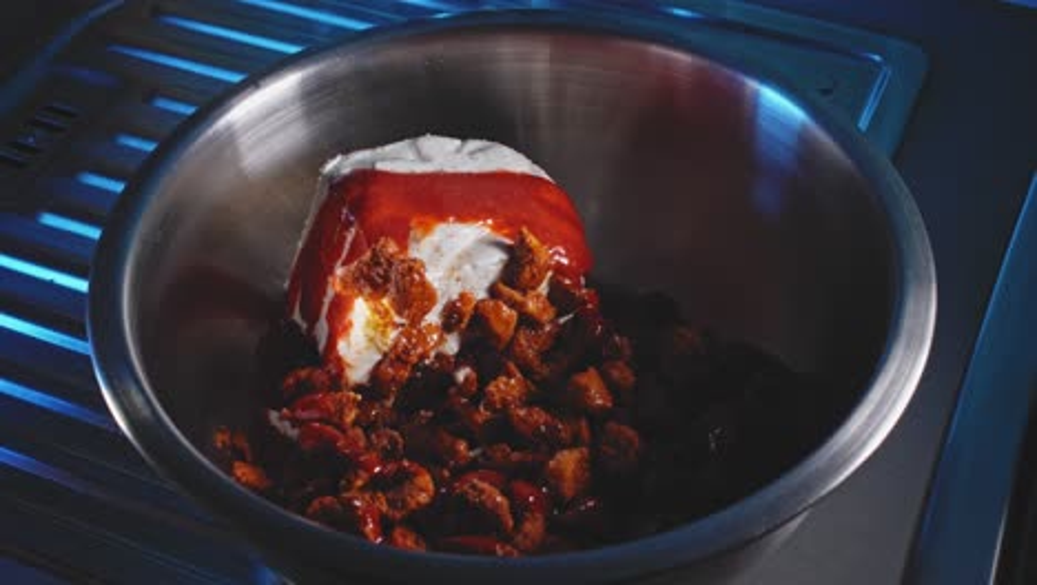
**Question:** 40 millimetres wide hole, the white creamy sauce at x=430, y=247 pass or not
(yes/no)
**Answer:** no

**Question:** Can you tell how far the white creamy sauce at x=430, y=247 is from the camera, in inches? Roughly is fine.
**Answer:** 25 inches

